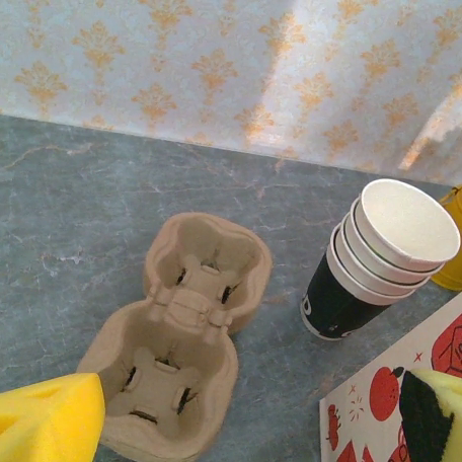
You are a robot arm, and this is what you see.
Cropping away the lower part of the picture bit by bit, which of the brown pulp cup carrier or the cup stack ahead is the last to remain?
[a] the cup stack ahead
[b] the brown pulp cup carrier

[a] the cup stack ahead

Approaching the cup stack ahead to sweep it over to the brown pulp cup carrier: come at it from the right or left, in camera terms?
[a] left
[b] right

[b] right

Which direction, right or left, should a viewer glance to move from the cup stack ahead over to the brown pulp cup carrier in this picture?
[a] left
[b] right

[a] left

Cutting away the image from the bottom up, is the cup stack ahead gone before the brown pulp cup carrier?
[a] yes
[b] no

[b] no

